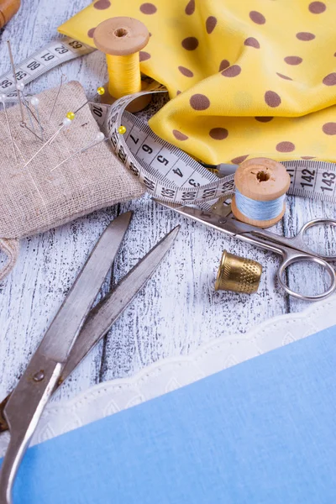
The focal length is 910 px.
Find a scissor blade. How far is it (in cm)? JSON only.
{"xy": [117, 303], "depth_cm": 42.9}
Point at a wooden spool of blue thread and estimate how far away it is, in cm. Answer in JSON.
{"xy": [260, 191], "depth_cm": 44.3}
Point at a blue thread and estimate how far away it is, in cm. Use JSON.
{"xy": [259, 207], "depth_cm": 45.0}
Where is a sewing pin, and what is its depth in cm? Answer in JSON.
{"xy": [17, 84], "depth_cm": 47.1}
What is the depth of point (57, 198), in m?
0.455
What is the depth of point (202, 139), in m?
0.501
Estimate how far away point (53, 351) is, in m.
0.407
